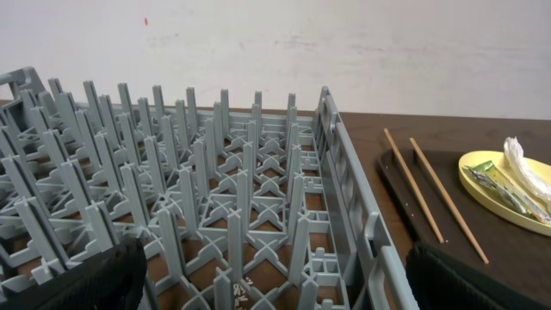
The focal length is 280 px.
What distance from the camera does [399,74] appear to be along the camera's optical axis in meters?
0.592

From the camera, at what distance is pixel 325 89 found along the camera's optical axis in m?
0.449

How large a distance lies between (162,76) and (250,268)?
45.4 cm

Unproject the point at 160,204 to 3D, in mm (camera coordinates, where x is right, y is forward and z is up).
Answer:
(-134, 320, -56)

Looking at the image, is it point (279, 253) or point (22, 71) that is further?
point (22, 71)

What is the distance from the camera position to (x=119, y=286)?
81 mm

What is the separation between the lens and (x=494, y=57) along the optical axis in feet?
1.913

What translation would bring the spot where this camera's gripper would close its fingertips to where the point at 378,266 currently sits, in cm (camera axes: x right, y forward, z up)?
(7.1, 9.8, -4.3)

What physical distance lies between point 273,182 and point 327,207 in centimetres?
7.5

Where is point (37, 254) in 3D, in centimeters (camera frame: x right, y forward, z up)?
(-23.1, 26.6, -9.5)

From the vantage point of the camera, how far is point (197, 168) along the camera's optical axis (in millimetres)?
313

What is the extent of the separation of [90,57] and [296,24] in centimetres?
40.5

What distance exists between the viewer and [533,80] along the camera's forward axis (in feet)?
2.019

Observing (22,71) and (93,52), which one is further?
(93,52)

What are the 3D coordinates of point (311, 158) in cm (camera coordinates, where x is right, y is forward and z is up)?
(5.1, 42.6, -0.4)

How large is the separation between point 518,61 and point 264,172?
60.7cm

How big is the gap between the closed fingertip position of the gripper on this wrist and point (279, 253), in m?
0.202

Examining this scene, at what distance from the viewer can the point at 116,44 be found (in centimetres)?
53.1

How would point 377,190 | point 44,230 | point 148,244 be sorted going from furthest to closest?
point 377,190, point 148,244, point 44,230

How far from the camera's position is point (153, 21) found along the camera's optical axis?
51.5 centimetres

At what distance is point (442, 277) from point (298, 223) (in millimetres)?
141

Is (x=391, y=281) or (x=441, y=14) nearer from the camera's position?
(x=391, y=281)

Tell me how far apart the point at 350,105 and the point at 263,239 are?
16.62 inches

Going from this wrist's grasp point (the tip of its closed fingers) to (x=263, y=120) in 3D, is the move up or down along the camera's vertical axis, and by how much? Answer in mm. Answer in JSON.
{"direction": "up", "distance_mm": 97}

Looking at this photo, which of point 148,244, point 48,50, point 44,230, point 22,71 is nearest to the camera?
point 44,230

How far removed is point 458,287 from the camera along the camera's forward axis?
7.0 centimetres

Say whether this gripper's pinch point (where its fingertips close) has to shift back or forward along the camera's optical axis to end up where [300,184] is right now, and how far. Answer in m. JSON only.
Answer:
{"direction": "forward", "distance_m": 0.165}
